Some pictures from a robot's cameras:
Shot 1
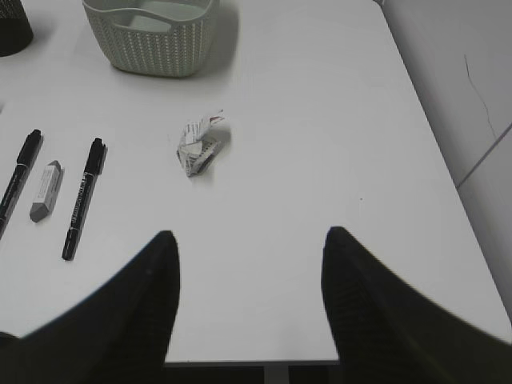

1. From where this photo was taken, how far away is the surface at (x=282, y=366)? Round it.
13 inches
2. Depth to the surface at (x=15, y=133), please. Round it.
17 inches
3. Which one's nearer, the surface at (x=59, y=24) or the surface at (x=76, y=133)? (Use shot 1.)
The surface at (x=76, y=133)
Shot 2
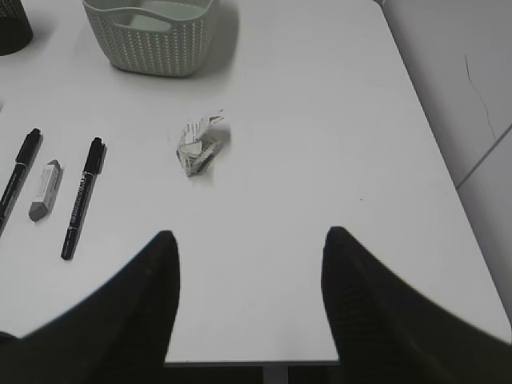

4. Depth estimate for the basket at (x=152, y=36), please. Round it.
18 inches
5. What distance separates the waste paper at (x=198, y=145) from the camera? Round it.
17 inches
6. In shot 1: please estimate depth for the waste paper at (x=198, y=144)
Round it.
17 inches
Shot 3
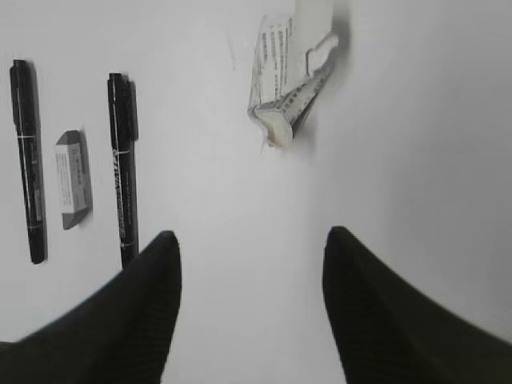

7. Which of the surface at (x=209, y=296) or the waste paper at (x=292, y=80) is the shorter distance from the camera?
The waste paper at (x=292, y=80)
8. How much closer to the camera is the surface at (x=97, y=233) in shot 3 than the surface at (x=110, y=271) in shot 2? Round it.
3 inches
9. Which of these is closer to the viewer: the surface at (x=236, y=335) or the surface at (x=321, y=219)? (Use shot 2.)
The surface at (x=236, y=335)
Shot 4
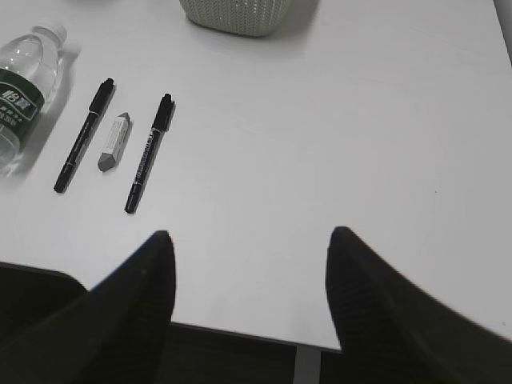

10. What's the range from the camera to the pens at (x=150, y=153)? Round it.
15 inches
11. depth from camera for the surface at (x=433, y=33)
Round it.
20 inches
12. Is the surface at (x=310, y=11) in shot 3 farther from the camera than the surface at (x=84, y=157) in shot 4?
No
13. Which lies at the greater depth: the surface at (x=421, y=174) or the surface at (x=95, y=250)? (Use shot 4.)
The surface at (x=421, y=174)
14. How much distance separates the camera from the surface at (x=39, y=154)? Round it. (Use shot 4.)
15 inches
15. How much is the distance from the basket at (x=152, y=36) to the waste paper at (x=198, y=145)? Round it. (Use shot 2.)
5 inches
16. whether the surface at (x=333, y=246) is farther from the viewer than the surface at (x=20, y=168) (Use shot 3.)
No
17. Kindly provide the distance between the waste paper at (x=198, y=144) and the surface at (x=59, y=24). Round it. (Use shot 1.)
12 inches
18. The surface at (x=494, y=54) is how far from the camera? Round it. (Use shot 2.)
16 inches
